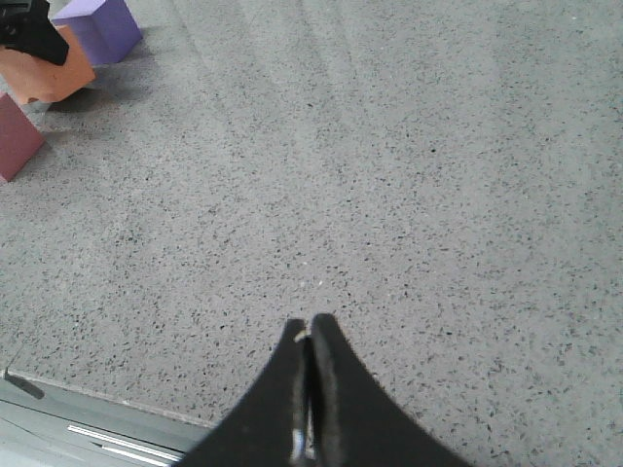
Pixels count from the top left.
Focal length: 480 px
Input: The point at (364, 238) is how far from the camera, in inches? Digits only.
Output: 12.1
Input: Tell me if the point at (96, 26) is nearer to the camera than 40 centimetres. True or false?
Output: False
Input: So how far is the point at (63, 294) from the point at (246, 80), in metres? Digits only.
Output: 0.259
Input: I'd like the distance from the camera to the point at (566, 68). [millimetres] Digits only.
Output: 371
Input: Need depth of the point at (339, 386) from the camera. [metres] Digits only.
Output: 0.081
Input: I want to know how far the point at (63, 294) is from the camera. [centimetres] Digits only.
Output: 33.8
